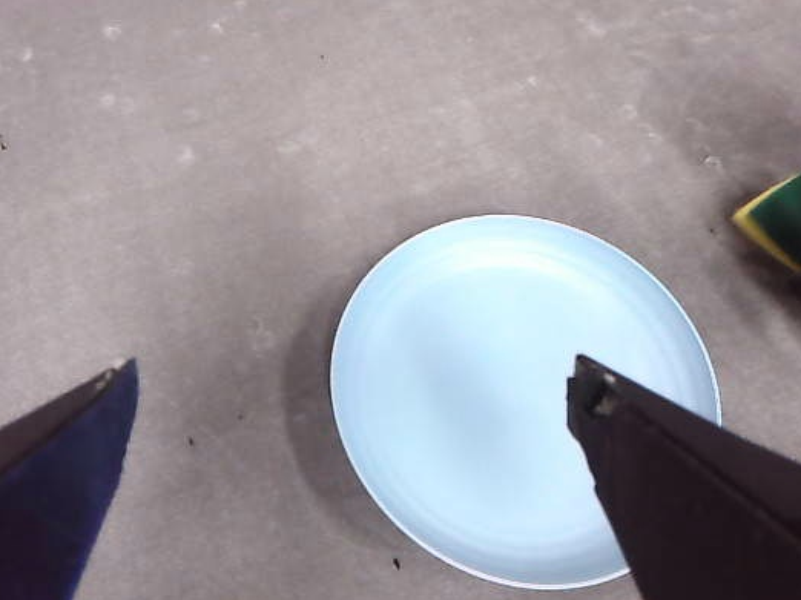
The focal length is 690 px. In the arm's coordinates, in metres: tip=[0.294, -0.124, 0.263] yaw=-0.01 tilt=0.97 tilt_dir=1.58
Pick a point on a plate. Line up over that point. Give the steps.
Plate: at (522, 398)
Going straight down, the gripper lands at: (371, 595)
Error right in the image ≈ 0.084 m
Error up in the image ≈ 0.095 m
Image right, in the arm's axes = (cos(yaw), sin(yaw)) = (cos(-0.01), sin(-0.01)) = (1.000, -0.010)
Image up, in the arm's axes = (-sin(yaw), cos(yaw)) = (0.010, 1.000)
Move = error right * image right + error up * image up = 0.084 * (1.000, -0.010) + 0.095 * (0.010, 1.000) = (0.085, 0.094) m
Goal = tip + move = (0.294, -0.124) + (0.085, 0.094) = (0.379, -0.030) m
Length of the move = sqrt(0.085^2 + 0.094^2) = 0.127 m
Lined up before the move (within 0.02 m)? 0.127 >= 0.02, so no
